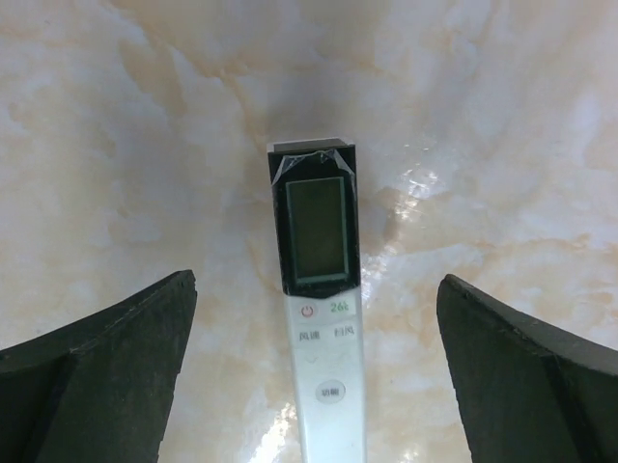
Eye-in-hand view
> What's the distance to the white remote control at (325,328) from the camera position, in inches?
about 6.1 inches
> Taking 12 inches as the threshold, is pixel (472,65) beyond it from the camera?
no
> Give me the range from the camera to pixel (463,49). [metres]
about 0.151 metres
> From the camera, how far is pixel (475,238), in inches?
about 7.0 inches
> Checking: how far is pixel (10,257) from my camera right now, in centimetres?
about 15.9 centimetres
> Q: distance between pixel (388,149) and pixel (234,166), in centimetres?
about 5.9 centimetres
